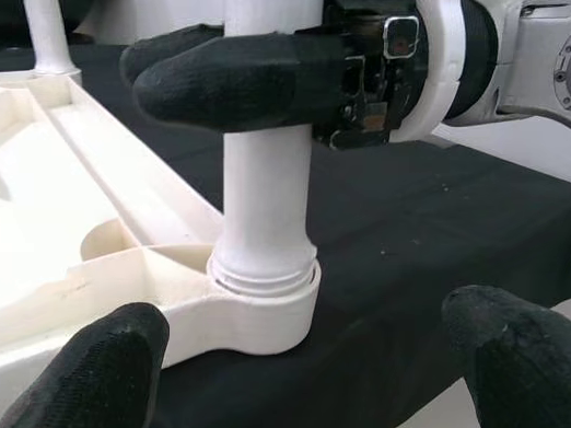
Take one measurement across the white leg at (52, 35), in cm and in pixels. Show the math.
True size ≈ 4.1 cm
Opposite edges: (31, 39), (65, 34)
Size in pixels = √((65 - 31)² + (39 - 34)²) = 34 px
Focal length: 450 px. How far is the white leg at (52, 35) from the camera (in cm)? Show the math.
Depth = focal length · true size / size in pixels = 450 · 4.1 / 34 = 54.3 cm
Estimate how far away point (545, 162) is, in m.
0.454
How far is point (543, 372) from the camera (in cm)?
6.9
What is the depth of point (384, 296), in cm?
29.2
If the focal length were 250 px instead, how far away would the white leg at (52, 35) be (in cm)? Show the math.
Depth = focal length · true size / size in pixels = 250 · 4.1 / 34 = 30.1 cm
